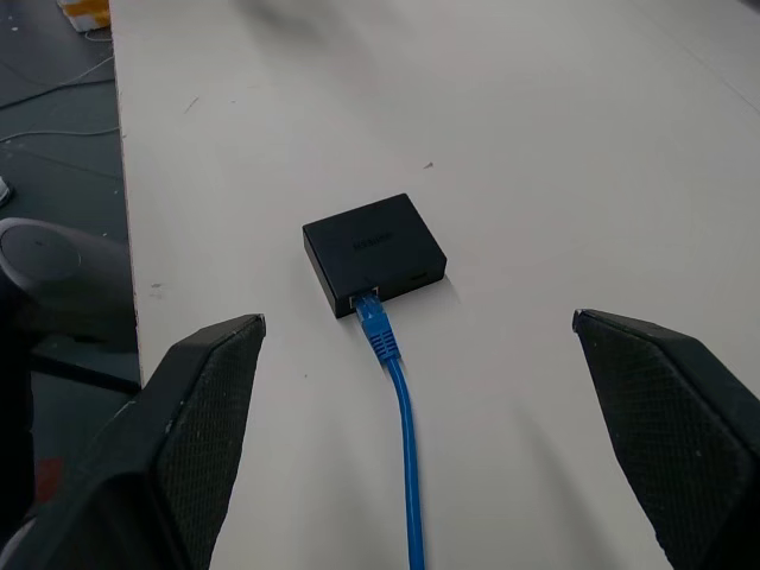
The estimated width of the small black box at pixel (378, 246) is 2.1 in.
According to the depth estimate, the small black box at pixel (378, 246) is 8.2 in from the camera.
